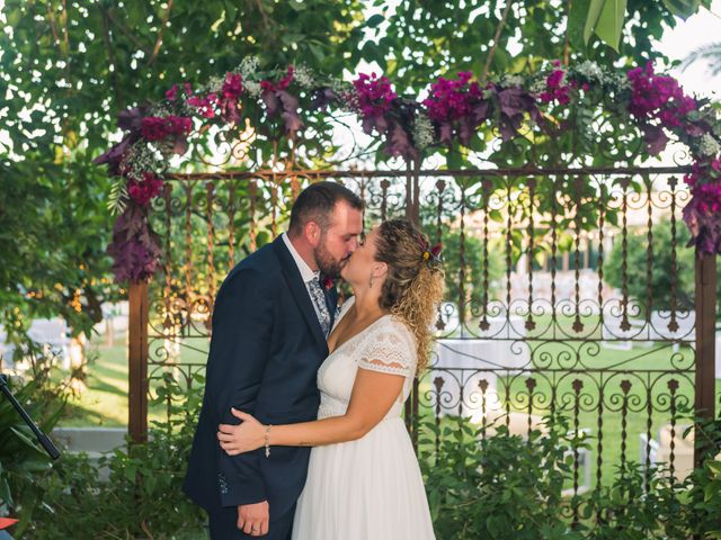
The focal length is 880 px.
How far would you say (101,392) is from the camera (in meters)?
13.1

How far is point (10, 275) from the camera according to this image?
6371 mm

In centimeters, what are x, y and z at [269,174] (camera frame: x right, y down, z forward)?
(-52, -55, 510)

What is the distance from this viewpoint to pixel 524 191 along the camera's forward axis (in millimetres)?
5203

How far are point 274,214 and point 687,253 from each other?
14958 millimetres

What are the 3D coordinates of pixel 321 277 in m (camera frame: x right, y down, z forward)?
(-0.14, 0.03, 3.11)

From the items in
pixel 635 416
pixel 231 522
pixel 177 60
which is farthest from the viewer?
pixel 635 416

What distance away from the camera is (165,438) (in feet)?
16.4

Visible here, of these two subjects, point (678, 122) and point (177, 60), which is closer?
point (678, 122)

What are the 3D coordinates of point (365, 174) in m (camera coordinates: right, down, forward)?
(0.03, -0.54, 5.00)

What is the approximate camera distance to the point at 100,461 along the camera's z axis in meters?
4.89

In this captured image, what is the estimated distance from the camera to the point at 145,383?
5039 millimetres

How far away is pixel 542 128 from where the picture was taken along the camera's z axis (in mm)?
5074

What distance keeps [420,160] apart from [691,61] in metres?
2.56

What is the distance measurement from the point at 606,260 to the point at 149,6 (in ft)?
61.6

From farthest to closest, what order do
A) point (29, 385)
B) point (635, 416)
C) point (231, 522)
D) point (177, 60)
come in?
point (635, 416) > point (177, 60) > point (29, 385) > point (231, 522)

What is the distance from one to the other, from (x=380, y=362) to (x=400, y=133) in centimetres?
221

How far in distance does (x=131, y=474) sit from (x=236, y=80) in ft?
7.17

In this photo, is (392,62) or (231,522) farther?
(392,62)

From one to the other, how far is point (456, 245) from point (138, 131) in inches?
286

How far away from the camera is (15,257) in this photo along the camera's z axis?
20.4 feet

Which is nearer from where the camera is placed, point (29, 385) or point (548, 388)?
point (29, 385)

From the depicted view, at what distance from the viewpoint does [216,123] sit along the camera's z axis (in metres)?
5.12
